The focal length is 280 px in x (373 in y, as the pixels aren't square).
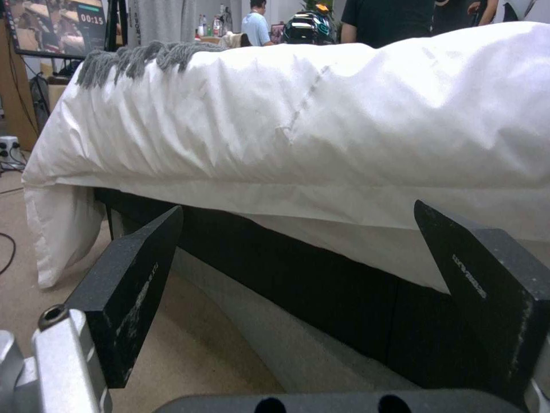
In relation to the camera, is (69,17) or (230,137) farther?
(69,17)

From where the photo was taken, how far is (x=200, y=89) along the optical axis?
0.960 feet

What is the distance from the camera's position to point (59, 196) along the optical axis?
2.839 feet

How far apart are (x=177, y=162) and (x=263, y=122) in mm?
149

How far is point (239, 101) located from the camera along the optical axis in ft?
0.844

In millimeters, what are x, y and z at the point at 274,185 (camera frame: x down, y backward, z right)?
(-14, -262, -1)

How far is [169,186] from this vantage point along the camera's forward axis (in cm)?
39.5

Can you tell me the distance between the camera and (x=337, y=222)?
262mm

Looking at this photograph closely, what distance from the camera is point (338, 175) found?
0.216 metres

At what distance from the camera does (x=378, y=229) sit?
0.756ft

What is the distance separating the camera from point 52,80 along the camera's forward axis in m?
1.862

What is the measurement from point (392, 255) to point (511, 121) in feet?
0.373

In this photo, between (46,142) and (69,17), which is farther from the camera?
(69,17)

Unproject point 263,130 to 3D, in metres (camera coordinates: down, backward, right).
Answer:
(-0.049, -0.244, -0.011)

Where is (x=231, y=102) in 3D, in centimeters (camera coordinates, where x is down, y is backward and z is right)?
(-7.3, -26.4, -4.2)

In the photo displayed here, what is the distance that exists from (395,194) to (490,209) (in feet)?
0.180

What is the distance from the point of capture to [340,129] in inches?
7.94

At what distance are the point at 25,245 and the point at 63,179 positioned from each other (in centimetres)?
52.0

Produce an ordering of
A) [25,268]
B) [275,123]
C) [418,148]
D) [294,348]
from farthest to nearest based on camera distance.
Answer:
[25,268] > [294,348] > [275,123] > [418,148]

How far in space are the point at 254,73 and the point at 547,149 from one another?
20.2 cm

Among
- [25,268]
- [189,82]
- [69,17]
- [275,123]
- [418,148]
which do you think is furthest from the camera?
[69,17]

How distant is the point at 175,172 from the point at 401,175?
27.6cm

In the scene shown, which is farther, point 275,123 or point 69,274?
point 69,274
